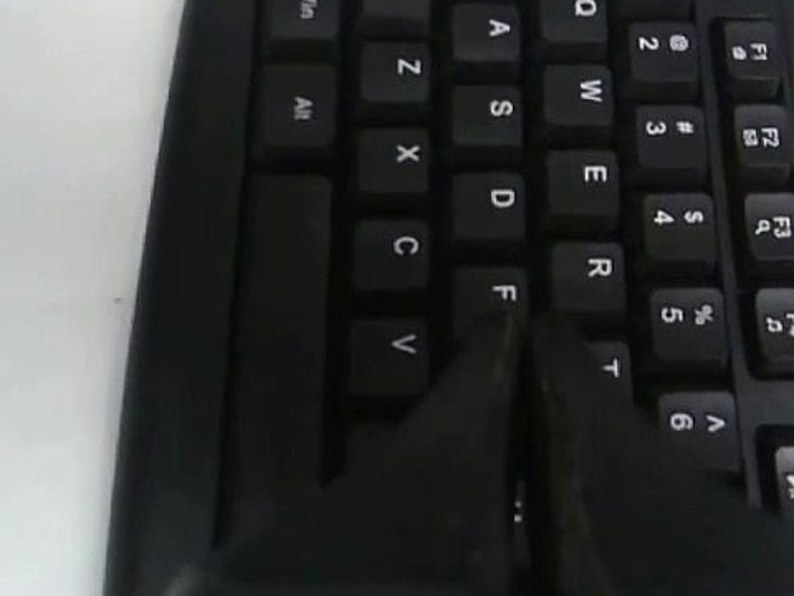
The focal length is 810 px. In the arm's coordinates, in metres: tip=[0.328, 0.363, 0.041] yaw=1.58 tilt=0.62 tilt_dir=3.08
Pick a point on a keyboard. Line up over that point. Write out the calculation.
Keyboard: at (526, 85)
Spot straight below the gripper: (509, 411)
Offset right in the image ≈ 0.003 m
Offset up in the image ≈ 0.065 m
Image right, in the arm's axes = (cos(yaw), sin(yaw)) = (cos(1.58), sin(1.58)) = (-0.009, 1.000)
Image up, in the arm's axes = (-sin(yaw), cos(yaw)) = (-1.000, -0.009)
Move = offset right * image right + offset up * image up = 0.003 * (-0.009, 1.000) + 0.065 * (-1.000, -0.009) = (-0.065, 0.002) m
New position = tip + move = (0.328, 0.363) + (-0.065, 0.002) = (0.263, 0.365) m
Distance to move = sqrt((-0.065)^2 + 0.002^2) = 0.065 m
Lined up before the move (within 0.02 m)? 0.065 >= 0.02, so no
